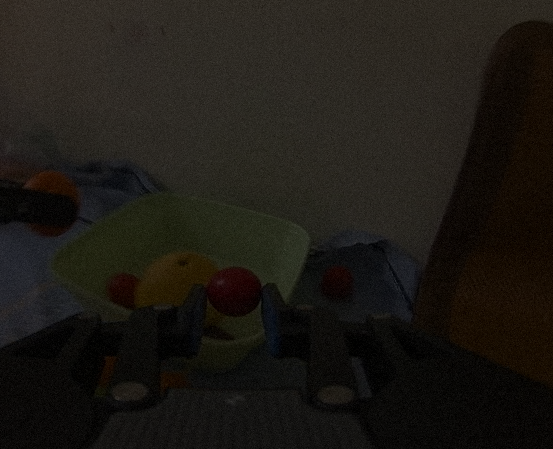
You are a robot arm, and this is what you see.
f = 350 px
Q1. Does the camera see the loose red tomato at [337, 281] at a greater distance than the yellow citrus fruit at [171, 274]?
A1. Yes

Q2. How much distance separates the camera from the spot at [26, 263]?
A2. Around 27.5cm.

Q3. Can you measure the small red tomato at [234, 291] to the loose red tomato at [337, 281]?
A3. They're about 18.1cm apart.

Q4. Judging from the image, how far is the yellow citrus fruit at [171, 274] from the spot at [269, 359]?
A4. About 9.1cm apart.

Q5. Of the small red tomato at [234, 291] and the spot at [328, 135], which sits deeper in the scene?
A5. That would be the spot at [328, 135].

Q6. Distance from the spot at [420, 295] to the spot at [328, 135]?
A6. roughly 16.8cm

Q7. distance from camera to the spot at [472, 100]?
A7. 24.1cm, roughly.

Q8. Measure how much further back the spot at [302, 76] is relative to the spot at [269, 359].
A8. The spot at [302, 76] is farther by 5.0cm.

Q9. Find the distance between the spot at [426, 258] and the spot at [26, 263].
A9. I'd say 38.9cm.

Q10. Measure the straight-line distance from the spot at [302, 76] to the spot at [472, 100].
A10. roughly 14.8cm

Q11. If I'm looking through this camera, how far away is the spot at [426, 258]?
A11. It's about 31.6cm away.

